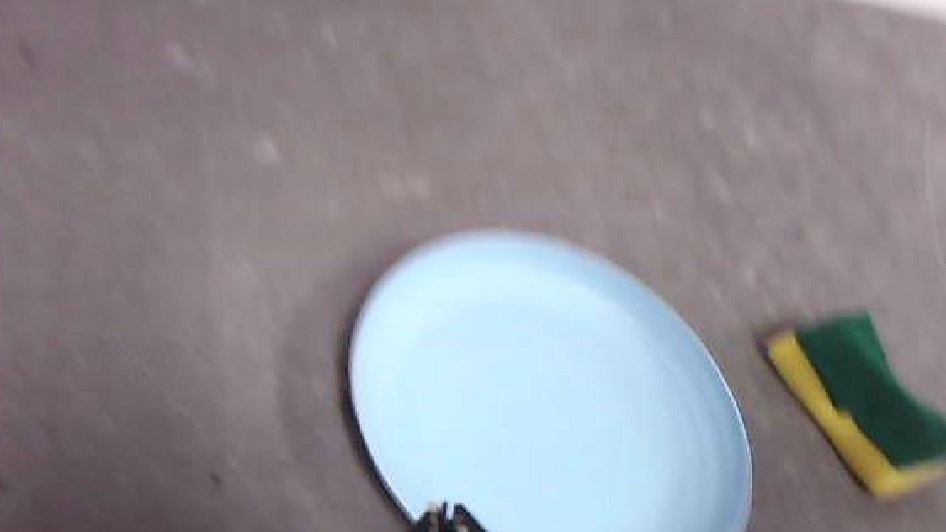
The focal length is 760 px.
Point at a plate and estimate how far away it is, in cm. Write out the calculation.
Location: (532, 391)
Edges: (363, 306), (745, 524)
Span in pixels = sqrt((745 - 363)^2 + (524 - 306)^2) = 440 px
True span ≈ 20.4 cm
Distance = focal length * true span / span in pixels = 760 * 20.4 / 440 = 35.2 cm
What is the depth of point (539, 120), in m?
0.513
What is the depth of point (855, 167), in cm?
62.7
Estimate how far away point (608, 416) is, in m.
0.386
